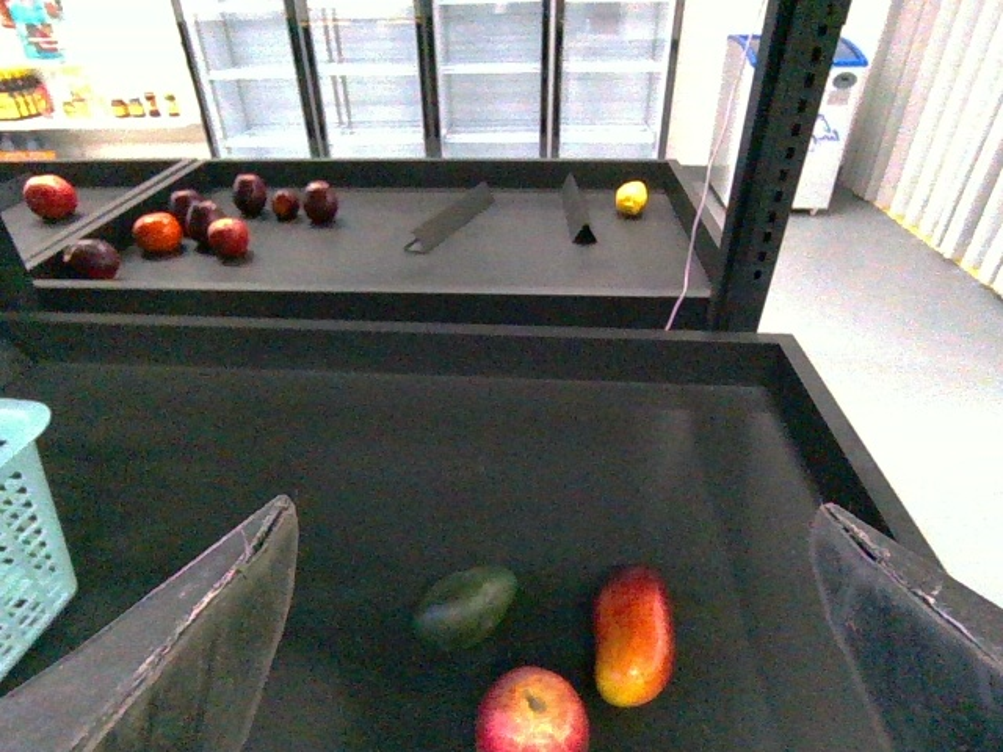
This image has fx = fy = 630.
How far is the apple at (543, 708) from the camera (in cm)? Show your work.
Real size: about 7.2 cm
Edges: (480, 708), (585, 708)
Size in the image = 585 - 480 = 105 px
Depth = focal length * real size / size in the image = 630 * 7.2 / 105 = 43.2 cm
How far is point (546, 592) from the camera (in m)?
0.548
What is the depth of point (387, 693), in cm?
47.5
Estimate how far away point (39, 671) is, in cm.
48.8
